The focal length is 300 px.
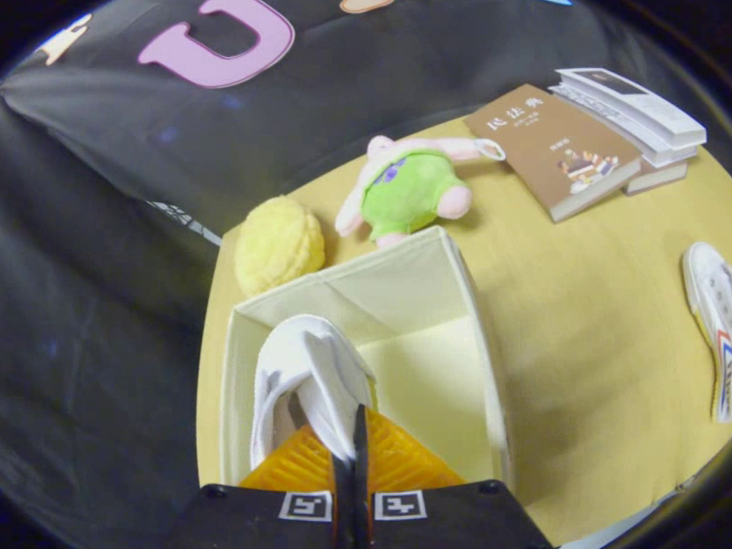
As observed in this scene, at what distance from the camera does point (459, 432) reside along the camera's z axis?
0.817 ft

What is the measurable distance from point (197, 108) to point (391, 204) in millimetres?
569

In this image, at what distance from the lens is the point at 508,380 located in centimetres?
26.7

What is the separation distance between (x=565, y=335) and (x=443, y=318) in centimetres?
14.0

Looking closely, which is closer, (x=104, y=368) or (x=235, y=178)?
(x=104, y=368)

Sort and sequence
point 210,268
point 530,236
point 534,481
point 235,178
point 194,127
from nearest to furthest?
point 534,481, point 530,236, point 194,127, point 235,178, point 210,268

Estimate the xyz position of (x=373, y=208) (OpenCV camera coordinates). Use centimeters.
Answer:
(1.0, -9.4, 36.0)

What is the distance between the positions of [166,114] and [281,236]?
0.527 meters

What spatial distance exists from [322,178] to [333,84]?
263 mm

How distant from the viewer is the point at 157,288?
2.109 ft

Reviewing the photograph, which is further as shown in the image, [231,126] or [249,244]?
[231,126]

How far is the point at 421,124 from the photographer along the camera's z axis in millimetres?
644

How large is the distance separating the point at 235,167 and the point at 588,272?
0.775m

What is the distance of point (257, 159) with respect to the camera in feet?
2.191

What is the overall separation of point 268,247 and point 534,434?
1.418 feet

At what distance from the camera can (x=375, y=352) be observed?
1.110ft

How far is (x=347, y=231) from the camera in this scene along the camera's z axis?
1.414 feet

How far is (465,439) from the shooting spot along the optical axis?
242 mm

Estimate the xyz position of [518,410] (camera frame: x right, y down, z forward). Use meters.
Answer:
(0.159, 0.155, 0.244)

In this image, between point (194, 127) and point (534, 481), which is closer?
point (534, 481)

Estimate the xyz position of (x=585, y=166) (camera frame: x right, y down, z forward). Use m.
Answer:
(0.272, -0.162, 0.269)

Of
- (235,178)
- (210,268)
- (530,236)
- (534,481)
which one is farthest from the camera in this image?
(210,268)

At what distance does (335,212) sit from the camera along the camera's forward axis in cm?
53.8
